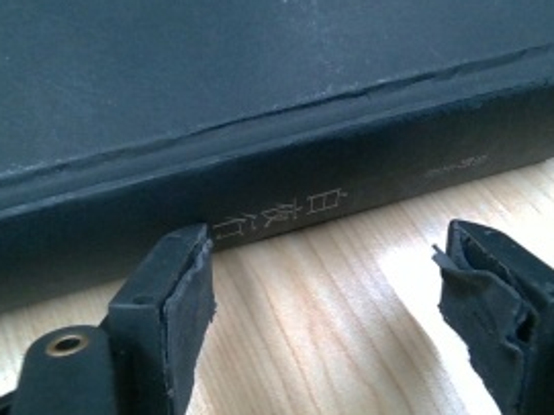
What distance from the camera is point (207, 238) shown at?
102 millimetres

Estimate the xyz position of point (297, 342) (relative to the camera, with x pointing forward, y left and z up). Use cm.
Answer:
(11.0, -0.5, -3.4)

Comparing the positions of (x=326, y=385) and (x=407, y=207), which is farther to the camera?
(x=407, y=207)

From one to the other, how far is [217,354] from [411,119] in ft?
0.238

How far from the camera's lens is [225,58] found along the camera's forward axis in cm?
10.4

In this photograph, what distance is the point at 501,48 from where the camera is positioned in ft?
0.352

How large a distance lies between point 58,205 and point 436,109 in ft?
0.273

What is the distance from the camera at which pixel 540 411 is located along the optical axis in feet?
0.226

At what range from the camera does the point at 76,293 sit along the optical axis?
0.113 m

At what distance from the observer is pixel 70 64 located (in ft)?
0.330

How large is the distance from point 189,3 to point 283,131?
0.143ft

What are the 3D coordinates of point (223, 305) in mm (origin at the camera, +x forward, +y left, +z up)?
(115, 14, -26)

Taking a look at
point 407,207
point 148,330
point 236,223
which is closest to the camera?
point 148,330

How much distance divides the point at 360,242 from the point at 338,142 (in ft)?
0.121

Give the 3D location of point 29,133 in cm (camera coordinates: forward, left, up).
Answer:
(9.2, 5.1, 1.5)

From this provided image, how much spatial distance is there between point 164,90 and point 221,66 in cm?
1.4

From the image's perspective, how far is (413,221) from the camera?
0.127 m

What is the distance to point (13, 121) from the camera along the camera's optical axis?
0.094 m

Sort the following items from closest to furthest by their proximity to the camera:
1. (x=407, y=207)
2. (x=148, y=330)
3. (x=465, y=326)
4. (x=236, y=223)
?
(x=148, y=330)
(x=465, y=326)
(x=236, y=223)
(x=407, y=207)

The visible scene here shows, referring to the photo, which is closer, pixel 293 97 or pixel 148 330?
pixel 148 330

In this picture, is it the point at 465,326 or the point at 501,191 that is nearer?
the point at 465,326

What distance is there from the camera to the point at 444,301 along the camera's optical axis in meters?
0.094

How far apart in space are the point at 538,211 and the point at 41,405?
0.132 m
